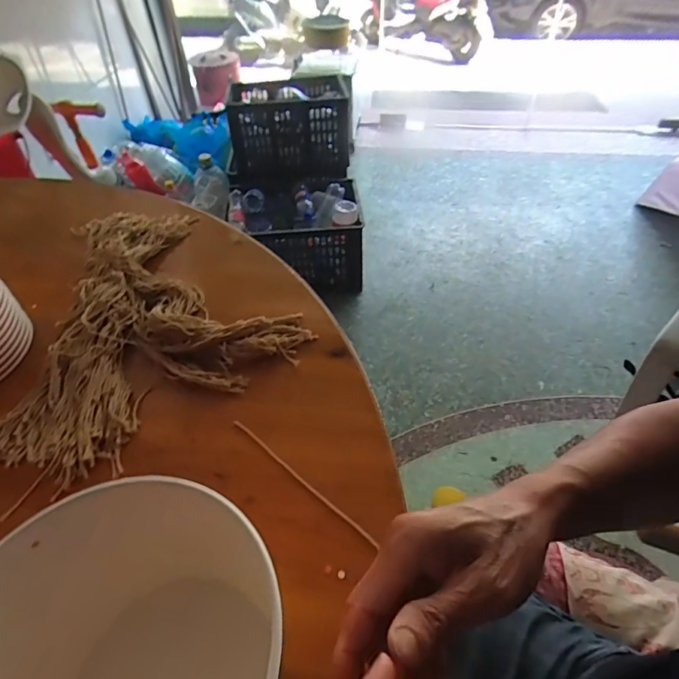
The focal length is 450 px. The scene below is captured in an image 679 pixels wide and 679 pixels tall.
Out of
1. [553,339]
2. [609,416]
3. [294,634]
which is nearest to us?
[294,634]

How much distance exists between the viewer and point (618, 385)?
54.85 inches

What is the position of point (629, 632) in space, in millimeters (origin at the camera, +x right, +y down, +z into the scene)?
(339, 343, 525)

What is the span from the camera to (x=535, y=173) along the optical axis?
2366mm

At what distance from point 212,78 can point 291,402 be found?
2.481 m

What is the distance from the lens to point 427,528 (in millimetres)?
245

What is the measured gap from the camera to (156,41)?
210.5cm

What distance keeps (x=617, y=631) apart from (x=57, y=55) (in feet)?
8.767

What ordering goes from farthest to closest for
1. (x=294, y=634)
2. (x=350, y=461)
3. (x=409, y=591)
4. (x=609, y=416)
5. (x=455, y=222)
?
(x=455, y=222) > (x=609, y=416) > (x=350, y=461) > (x=294, y=634) > (x=409, y=591)

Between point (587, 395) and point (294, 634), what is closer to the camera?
point (294, 634)

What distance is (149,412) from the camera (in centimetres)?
44.4

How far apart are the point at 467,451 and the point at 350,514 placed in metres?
0.970

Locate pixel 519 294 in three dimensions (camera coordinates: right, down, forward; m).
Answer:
(0.692, -0.172, 1.727)

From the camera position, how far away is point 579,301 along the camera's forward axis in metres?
1.703

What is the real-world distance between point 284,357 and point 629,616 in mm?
513

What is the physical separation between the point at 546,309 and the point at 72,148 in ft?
5.409

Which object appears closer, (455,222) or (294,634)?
(294,634)

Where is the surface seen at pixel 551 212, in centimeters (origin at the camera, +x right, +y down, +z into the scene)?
(101.6, -61.0, 215.0)

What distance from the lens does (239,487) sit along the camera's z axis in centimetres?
39.5

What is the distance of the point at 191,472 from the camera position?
0.402 m

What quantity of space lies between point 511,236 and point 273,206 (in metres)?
1.105

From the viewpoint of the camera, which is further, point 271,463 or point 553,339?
point 553,339

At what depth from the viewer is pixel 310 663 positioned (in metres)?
0.310
